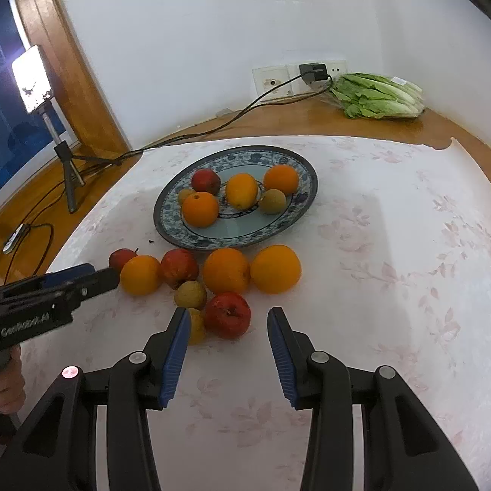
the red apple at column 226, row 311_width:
2.9 centimetres
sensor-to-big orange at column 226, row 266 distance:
15.8 centimetres
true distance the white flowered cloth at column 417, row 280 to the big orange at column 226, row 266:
14.9 centimetres
